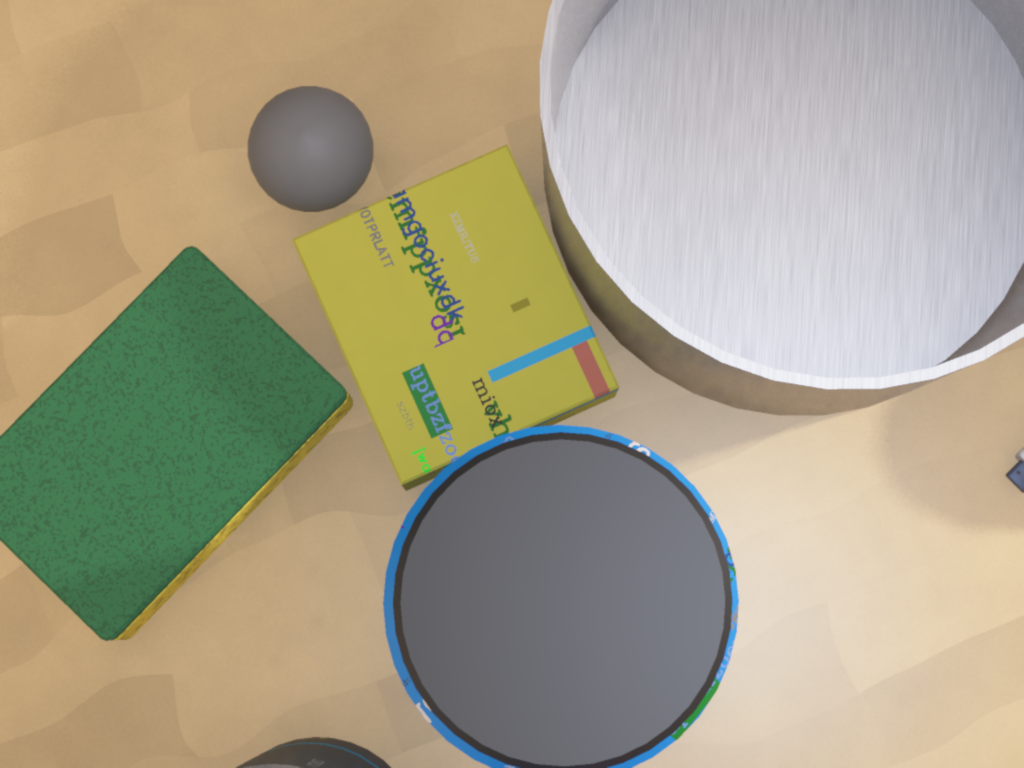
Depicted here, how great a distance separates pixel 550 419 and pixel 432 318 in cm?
4.8

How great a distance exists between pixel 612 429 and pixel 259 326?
0.118 metres

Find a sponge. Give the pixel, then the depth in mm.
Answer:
(159, 445), 592 mm

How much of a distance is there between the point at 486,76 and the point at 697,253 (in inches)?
3.58

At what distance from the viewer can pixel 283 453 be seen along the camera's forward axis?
59.1 centimetres

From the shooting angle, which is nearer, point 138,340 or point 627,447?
point 627,447

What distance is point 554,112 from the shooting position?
60.3 centimetres

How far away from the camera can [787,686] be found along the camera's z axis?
0.611 m

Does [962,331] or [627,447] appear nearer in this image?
[627,447]

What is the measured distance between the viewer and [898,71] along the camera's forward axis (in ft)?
2.071

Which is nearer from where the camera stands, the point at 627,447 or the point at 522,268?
the point at 627,447

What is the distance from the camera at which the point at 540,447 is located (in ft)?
1.538

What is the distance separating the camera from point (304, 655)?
0.613m

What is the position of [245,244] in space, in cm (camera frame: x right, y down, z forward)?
(-8.7, -4.5, 62.9)

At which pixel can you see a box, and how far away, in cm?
[455, 315], 59.7 cm

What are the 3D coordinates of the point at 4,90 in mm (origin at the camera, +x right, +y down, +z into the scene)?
(-167, -96, 635)

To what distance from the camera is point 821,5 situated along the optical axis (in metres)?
0.634

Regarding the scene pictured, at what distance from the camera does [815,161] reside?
628 mm

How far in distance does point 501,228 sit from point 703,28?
101 millimetres
